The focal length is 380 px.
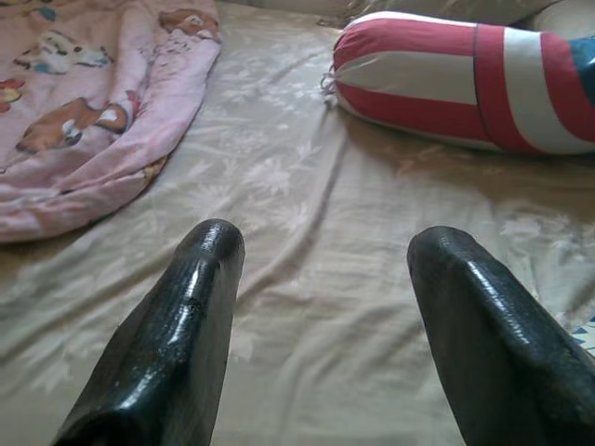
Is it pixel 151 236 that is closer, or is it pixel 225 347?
pixel 225 347

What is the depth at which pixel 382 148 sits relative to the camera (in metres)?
0.71

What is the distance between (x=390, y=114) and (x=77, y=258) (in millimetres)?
564

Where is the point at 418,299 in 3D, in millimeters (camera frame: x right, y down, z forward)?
(33, 21, 100)

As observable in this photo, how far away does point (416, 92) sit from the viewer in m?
0.66

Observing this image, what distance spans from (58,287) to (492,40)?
0.74m

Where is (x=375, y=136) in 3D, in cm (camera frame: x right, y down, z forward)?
(15.4, -16.8, 73.6)

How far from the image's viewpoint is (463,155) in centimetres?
71.0

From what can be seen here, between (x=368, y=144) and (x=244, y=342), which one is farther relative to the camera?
(x=368, y=144)

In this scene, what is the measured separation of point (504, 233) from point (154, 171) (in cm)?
53.9

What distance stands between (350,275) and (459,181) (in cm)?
30.9

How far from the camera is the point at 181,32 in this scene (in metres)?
0.92

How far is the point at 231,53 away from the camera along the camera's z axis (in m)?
0.97

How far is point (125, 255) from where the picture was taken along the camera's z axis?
472 millimetres

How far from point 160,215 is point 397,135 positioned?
47.6 centimetres

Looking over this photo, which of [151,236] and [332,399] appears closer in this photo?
[332,399]

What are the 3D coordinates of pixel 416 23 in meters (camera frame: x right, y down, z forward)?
(0.215, -0.352, 0.661)

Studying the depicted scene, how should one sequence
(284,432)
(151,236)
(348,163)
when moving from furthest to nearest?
(348,163) > (151,236) > (284,432)

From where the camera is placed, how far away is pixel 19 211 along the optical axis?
448 millimetres

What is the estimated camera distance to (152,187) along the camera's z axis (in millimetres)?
571

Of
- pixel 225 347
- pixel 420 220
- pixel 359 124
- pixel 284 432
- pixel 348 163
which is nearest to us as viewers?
pixel 225 347

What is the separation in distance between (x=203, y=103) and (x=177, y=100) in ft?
0.26

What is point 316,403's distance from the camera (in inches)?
14.20
